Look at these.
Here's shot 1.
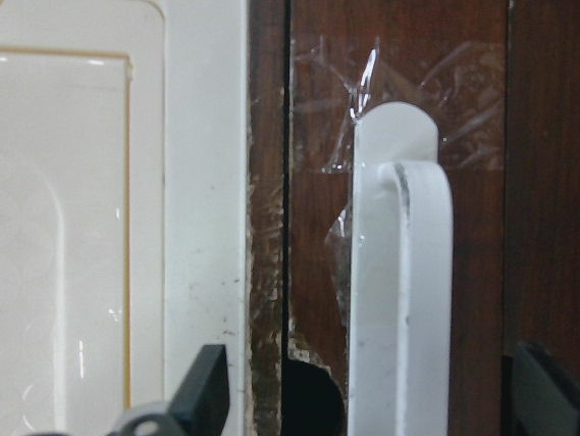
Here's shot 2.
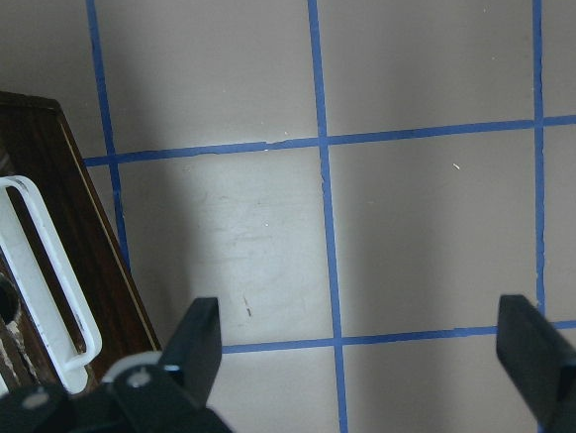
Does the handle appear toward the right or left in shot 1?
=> Right
